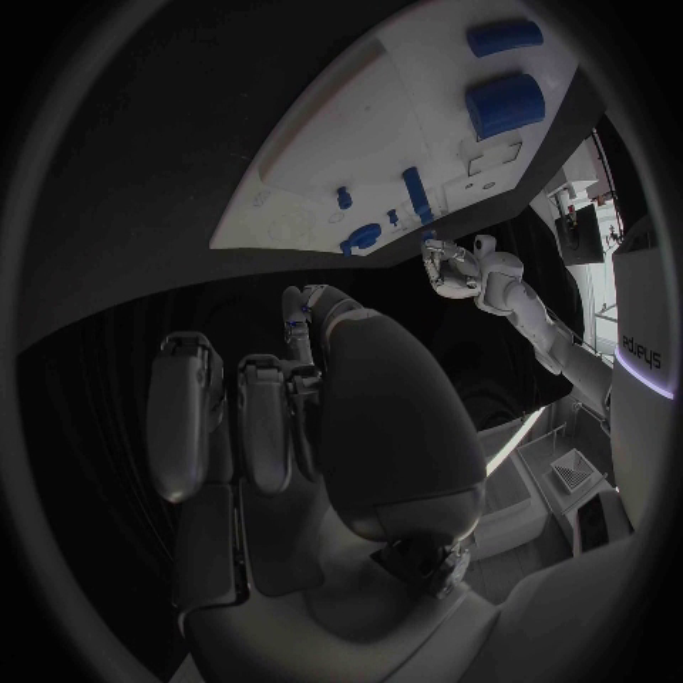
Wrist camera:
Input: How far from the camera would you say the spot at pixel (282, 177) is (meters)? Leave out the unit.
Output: 0.121
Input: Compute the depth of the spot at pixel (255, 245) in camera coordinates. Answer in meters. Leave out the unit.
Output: 0.233
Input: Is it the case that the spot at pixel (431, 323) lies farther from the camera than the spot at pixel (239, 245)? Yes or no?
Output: yes
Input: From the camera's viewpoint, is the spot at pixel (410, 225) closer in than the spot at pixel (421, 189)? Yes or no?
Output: no
